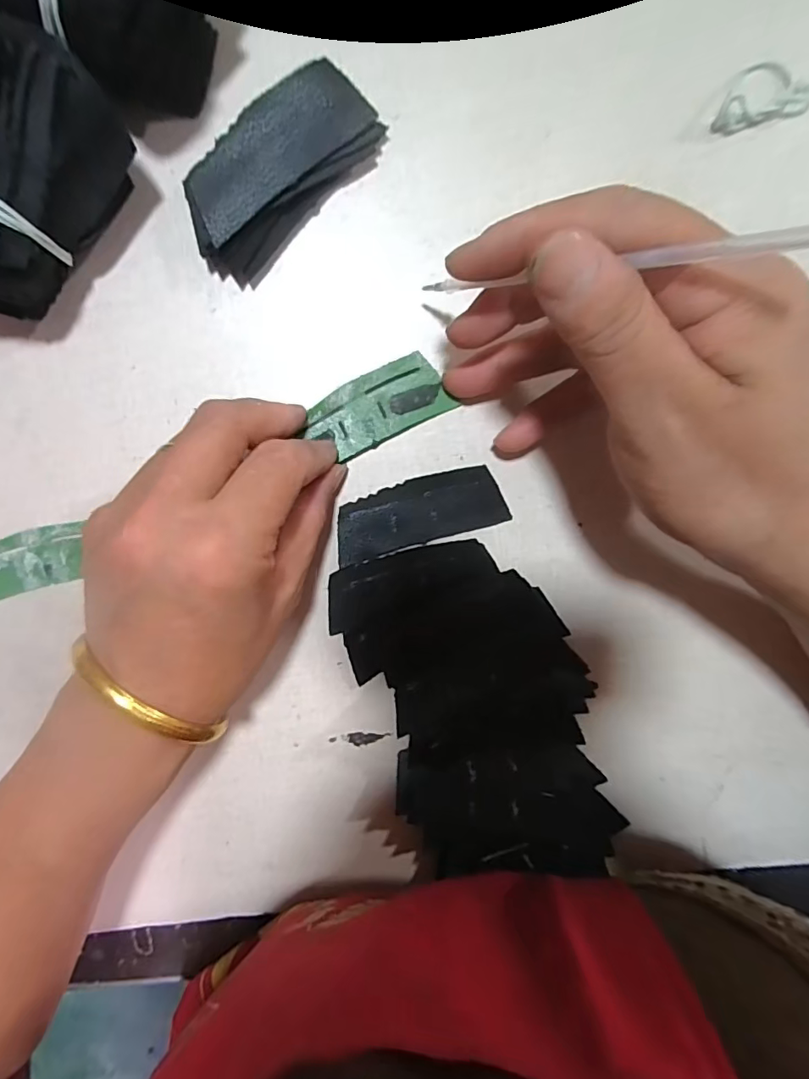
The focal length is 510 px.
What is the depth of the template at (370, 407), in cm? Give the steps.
Endpoints: (302, 437), (436, 370)
Physical span ≈ 6.3 cm
Span in pixels = √((436 - 302)² + (437 - 370)²) = 150 px
Distance = focal length · physical span / span in pixels = 510 · 6.3 / 150 = 21.4 cm
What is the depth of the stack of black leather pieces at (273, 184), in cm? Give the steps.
Endpoints: (356, 86), (197, 247)
Physical span ≈ 8.7 cm
Span in pixels = √((356 - 197)² + (247 - 86)²) = 226 px
Distance = focal length · physical span / span in pixels = 510 · 8.7 / 226 = 19.6 cm
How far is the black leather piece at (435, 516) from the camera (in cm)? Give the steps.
Endpoints: (337, 538), (500, 491)
Physical span ≈ 7.3 cm
Span in pixels = √((500 - 337)² + (538 - 491)²) = 170 px
Distance = focal length · physical span / span in pixels = 510 · 7.3 / 170 = 21.9 cm
